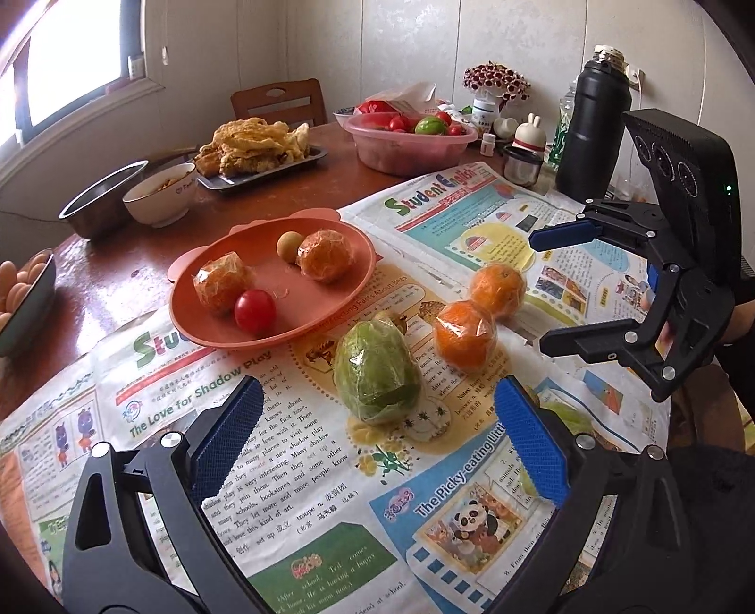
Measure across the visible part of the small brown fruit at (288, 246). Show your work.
Actual size ≈ 2.5 cm
Endpoints: (283, 260), (294, 231)
Size in the image = √((294 - 283)² + (260 - 231)²) = 31 px
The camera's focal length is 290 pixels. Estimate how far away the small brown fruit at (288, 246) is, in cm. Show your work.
Distance from the camera = focal length × actual size / size in the image = 290 × 2.5 / 31 = 23.4 cm
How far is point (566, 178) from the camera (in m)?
0.393
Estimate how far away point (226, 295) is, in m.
0.178
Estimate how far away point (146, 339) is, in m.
0.169
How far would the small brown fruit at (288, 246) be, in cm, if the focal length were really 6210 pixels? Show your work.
Distance from the camera = focal length × actual size / size in the image = 6210 × 2.5 / 31 = 500.8 cm
